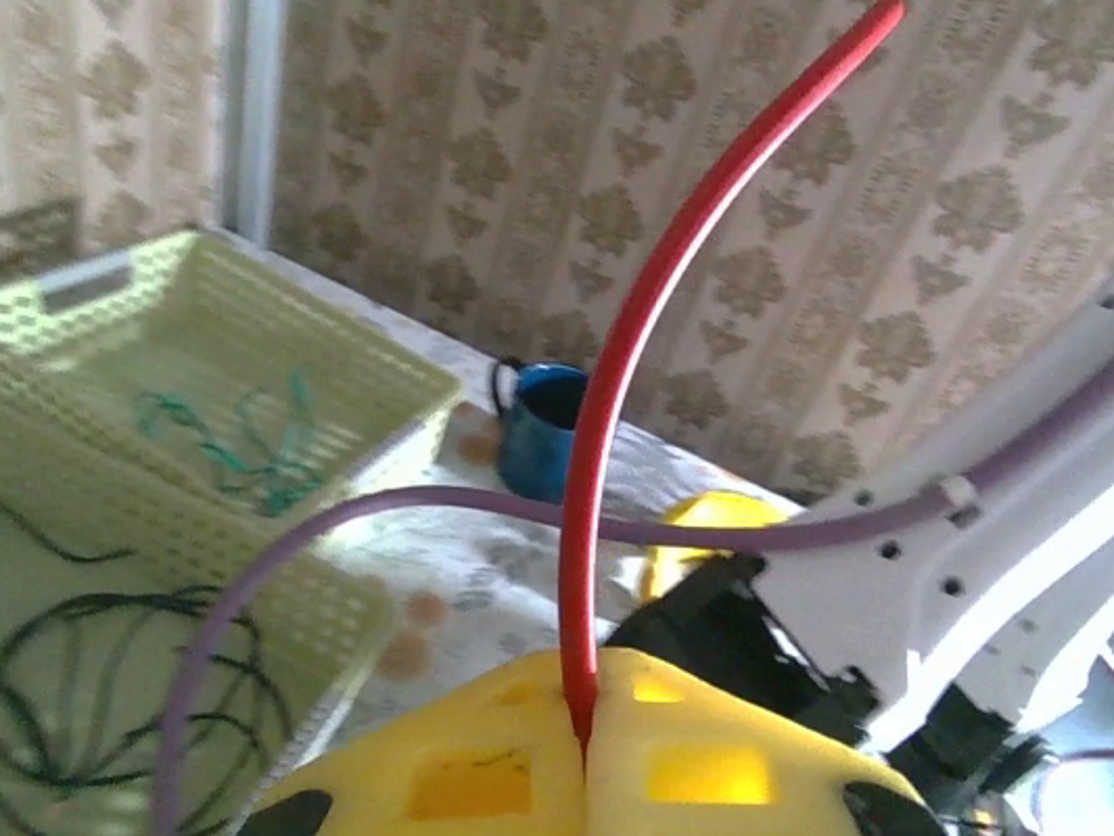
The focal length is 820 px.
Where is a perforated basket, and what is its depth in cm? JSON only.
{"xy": [176, 314], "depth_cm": 70.2}
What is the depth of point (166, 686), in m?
0.452
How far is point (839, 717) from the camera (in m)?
0.211
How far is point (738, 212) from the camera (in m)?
0.711
